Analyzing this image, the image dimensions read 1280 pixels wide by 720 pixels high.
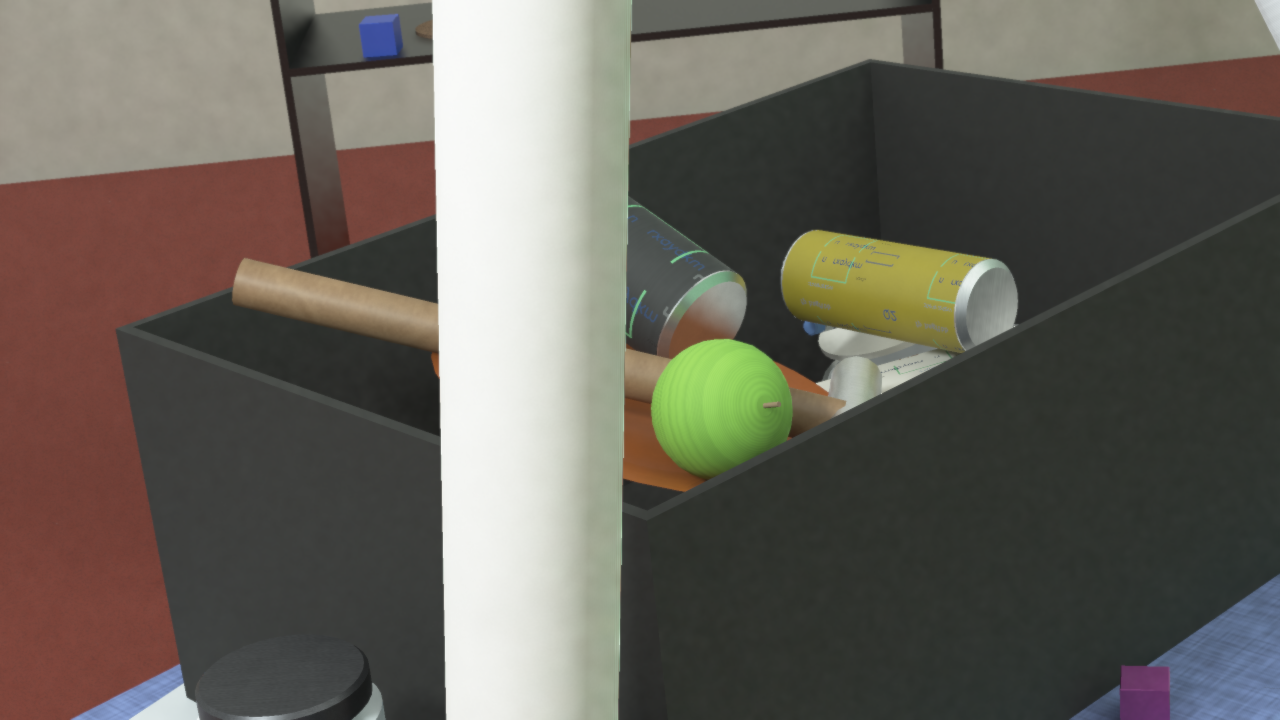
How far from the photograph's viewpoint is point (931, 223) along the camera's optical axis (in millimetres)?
1547

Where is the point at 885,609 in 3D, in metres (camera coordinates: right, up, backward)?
(0.111, -0.113, -1.020)

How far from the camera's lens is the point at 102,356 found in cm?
358.3

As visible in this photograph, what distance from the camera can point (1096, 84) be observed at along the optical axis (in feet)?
14.789

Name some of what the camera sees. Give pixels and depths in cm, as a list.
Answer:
- can (898, 290): 122.7 cm

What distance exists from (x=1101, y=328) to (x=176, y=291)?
2.938 m

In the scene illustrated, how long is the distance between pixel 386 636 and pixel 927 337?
0.345 metres

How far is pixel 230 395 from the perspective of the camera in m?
1.111

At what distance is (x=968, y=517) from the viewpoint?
41.33 inches

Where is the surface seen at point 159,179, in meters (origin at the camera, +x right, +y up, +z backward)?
(-0.961, 0.361, -4.521)

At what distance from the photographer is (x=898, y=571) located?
1.021 metres

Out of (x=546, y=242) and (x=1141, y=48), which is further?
(x=1141, y=48)

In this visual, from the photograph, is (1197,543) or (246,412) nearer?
(246,412)

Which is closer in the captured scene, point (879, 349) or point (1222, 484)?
point (1222, 484)

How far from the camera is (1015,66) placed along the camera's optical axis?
15.019 feet

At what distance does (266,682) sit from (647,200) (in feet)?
1.742

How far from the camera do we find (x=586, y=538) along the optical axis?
79.4 centimetres

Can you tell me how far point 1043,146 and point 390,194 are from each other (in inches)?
114.60
